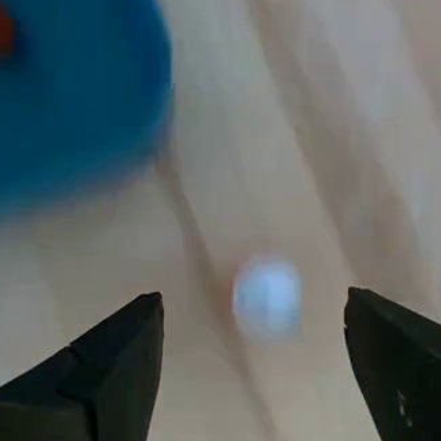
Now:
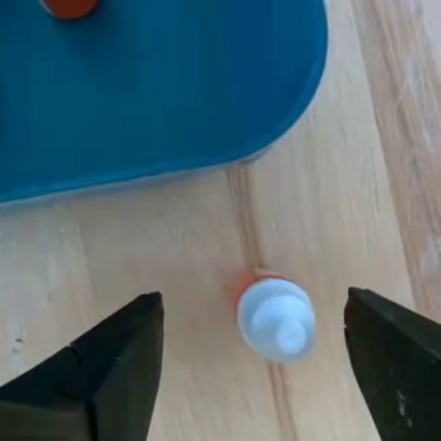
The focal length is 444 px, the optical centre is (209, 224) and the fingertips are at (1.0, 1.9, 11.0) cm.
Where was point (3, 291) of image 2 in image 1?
out of view
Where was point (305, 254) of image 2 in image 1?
[242, 235]
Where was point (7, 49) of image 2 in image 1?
out of view
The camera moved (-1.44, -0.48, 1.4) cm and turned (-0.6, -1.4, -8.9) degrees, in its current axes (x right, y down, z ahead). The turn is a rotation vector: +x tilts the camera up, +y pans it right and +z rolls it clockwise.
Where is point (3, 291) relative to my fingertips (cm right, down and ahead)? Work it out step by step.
Same point in image 1: out of view, so can't triangulate
Depth ≈ 13.1 cm
Right of the camera = (x - centre x) × depth / focal length = (3 - 209) × 13.1 / 444 = -6.1 cm
Down from the camera = (y - centre y) × depth / focal length = (291 - 224) × 13.1 / 444 = 2.0 cm
From the fingertips = (right, down, depth) - fingertips = (-6.1, 2.0, 13.1) - (1.0, 1.9, 11.0) = (-7.1, 0.1, 2.1) cm
Between the fingers? no
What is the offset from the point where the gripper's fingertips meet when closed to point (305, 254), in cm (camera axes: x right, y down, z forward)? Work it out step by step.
Same point in image 1: (242, 235)
Lens distortion: small
Corrected for the turn = (242, 235) rotated by (0.6, 1.4, 8.9) degrees = (251, 236)
Shift in x = 251 - 305 = -54 px
Pixels from centre = 251 - 209 = 42 px
Depth = (focal length × move right - pixels from centre × move ahead) / shift = (444 × (-1.44) - 42 × 1.4) / (-54) = (-639.36 - 58.8) / (-54) = -698.16 / (-54) = 12.9 cm
Right of the camera = (x - centre x) × depth / focal length = (305 - 209) × 12.9 / 444 = 2.8 cm
Down from the camera = (y - centre y) × depth / focal length = (254 - 224) × 12.9 / 444 = 0.9 cm
From the fingertips = (right, down, depth) - fingertips = (2.8, 0.9, 12.9) - (1.0, 1.9, 11.0) = (1.8, -1.0, 1.9) cm
Between the fingers? no
